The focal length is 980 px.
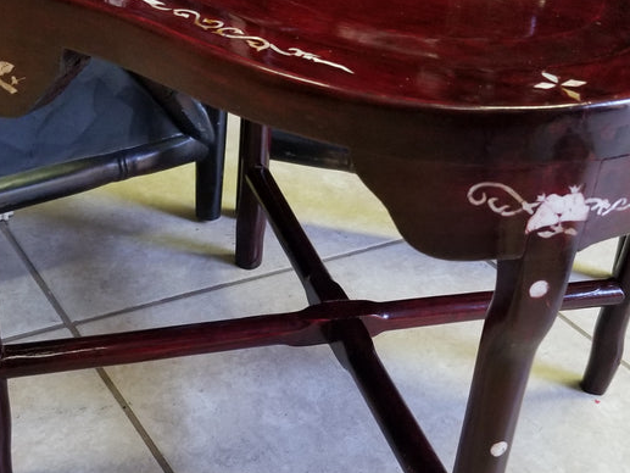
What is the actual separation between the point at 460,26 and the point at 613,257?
776mm

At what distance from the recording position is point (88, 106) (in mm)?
1113

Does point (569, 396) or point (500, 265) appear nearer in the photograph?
point (500, 265)

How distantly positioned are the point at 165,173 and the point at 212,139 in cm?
21

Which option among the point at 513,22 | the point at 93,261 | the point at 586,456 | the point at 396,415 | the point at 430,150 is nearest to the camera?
the point at 430,150

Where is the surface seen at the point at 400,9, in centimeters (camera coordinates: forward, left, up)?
(60, -5, 14)

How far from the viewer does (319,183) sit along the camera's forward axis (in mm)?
1407

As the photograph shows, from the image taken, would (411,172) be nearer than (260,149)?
Yes

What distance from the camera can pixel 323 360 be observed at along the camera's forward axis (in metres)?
1.05

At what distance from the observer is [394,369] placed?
3.40 ft

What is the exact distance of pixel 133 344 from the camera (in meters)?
0.80

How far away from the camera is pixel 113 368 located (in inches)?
39.7

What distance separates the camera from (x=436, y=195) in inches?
19.9

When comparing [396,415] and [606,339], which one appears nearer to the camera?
[396,415]

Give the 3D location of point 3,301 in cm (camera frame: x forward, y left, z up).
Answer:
(110, 35, -7)

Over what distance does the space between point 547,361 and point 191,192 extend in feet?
1.81

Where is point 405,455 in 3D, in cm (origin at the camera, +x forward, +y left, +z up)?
(75, -7, -17)

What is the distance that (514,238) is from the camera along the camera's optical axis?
0.52 m

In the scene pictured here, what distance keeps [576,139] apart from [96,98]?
0.74m

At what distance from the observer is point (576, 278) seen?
122cm

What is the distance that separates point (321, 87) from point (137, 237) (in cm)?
79

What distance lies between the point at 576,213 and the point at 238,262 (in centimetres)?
71

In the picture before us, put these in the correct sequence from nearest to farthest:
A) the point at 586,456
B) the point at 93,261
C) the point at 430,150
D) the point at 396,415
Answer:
1. the point at 430,150
2. the point at 396,415
3. the point at 586,456
4. the point at 93,261
